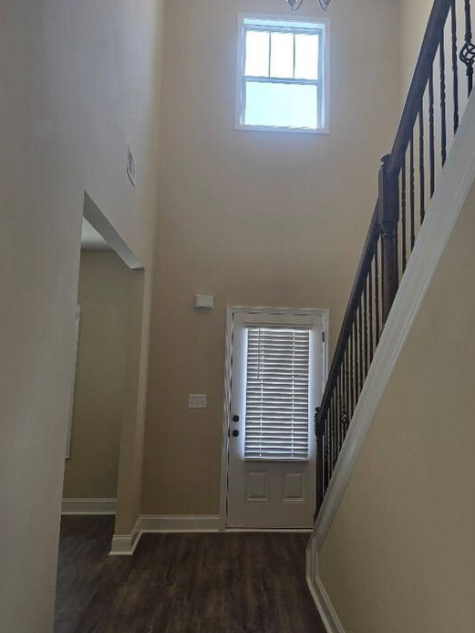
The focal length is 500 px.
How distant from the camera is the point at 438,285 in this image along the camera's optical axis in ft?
5.55

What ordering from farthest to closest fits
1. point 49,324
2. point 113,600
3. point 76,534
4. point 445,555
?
point 76,534, point 113,600, point 49,324, point 445,555

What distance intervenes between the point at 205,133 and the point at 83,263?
1.98m

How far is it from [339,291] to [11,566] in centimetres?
390

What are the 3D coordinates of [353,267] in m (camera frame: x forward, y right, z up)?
(5.12, 1.21, 0.51)

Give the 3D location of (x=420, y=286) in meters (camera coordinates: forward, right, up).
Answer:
(1.85, 0.69, 0.11)

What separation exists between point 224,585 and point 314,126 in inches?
176

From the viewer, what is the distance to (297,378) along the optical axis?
502cm

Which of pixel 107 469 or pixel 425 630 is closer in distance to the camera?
pixel 425 630

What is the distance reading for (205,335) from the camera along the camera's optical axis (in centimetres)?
500

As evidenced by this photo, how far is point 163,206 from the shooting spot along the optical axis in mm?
5108

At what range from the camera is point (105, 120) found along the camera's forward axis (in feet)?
9.48

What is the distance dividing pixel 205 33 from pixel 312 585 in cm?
533

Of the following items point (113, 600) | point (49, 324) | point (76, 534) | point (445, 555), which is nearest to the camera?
point (445, 555)

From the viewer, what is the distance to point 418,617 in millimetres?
1769

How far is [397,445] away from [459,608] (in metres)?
0.63

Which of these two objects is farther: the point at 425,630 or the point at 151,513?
the point at 151,513

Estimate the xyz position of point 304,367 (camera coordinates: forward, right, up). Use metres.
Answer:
(5.04, 0.68, -0.51)

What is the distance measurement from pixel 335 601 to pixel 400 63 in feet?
17.3

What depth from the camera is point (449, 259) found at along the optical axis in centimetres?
161

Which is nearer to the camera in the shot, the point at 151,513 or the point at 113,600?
the point at 113,600

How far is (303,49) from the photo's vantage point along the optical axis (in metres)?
5.48

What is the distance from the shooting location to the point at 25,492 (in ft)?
6.45
